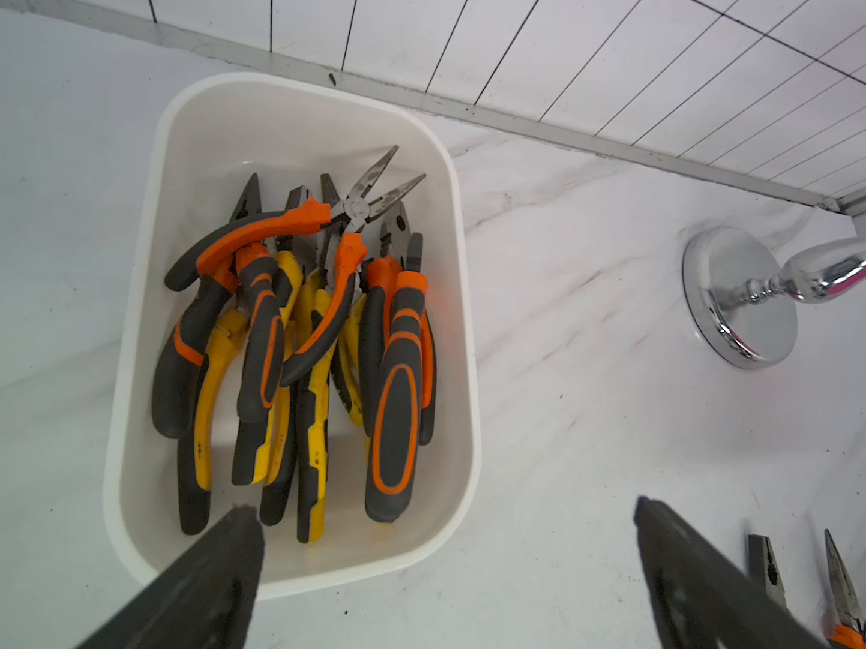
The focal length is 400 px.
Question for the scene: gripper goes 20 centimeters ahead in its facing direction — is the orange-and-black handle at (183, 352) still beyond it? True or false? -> false
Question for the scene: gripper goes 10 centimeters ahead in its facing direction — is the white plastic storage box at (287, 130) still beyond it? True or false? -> true
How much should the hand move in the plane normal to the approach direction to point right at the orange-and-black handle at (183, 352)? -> left by 12.4 centimeters, down by 2.7 centimeters
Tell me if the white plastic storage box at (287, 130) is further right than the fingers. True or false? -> false
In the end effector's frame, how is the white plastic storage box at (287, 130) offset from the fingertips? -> left by 9.8 centimeters, up by 5.6 centimeters, forward by 21.8 centimeters
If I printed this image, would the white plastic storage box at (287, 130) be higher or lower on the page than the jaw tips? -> higher
